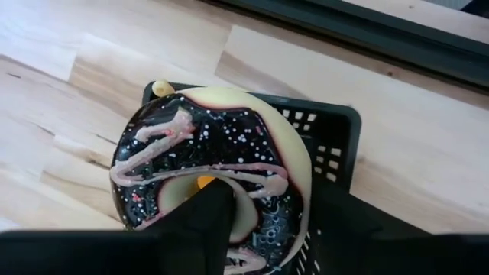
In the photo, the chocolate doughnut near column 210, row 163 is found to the left of the gripper.
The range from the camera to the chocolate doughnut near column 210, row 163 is 8.6 centimetres.
